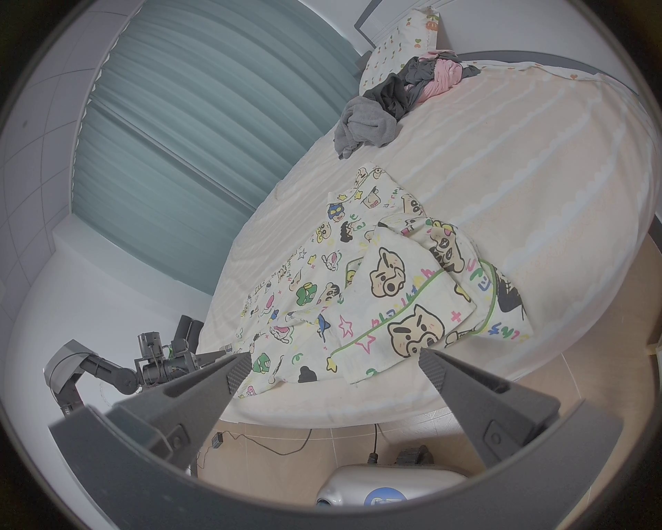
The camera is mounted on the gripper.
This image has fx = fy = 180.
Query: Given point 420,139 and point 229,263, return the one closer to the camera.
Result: Point 420,139
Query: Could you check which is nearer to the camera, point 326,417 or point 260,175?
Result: Point 326,417
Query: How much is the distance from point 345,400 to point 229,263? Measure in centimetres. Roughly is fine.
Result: 124 cm
